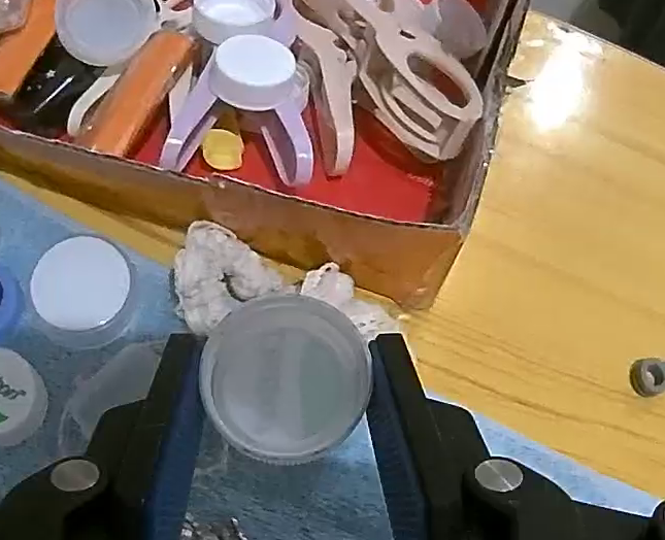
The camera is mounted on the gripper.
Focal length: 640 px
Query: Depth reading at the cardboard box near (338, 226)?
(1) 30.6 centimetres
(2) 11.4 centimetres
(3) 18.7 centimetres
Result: (3)
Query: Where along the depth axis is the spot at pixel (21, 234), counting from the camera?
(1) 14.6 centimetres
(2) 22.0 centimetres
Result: (2)
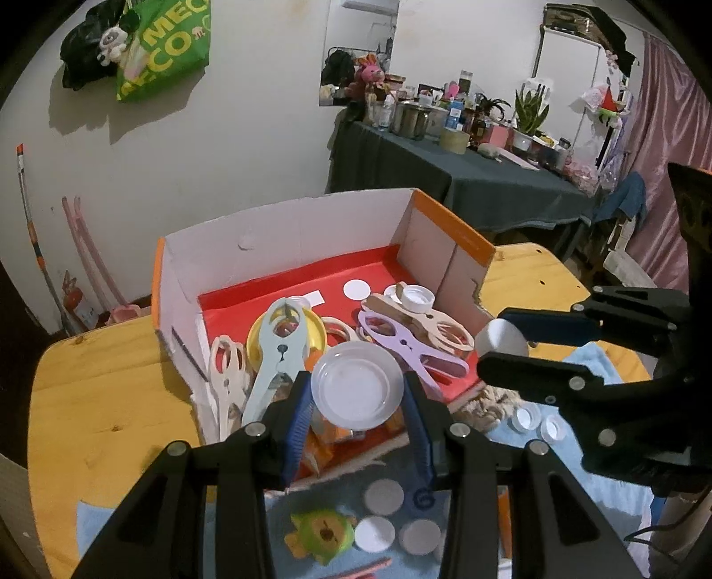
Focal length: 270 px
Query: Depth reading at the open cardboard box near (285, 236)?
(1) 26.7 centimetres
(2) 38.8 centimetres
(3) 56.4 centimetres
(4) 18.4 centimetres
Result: (1)
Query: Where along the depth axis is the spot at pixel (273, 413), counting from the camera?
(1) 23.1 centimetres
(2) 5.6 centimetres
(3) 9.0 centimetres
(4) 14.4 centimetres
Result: (3)
